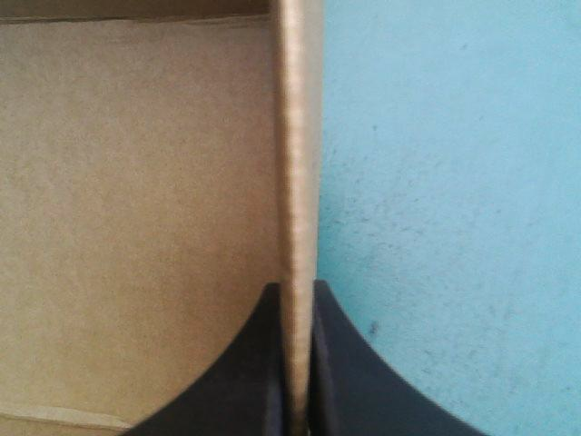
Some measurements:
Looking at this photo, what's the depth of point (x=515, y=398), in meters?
0.305 meters.

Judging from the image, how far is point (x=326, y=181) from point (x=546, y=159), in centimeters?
15.8 centimeters.

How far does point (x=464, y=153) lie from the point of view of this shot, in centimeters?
33.0 centimeters.

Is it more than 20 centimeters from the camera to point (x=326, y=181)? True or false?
True.

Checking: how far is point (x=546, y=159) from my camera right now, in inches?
12.8 inches.

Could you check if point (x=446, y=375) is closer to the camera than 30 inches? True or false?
True.

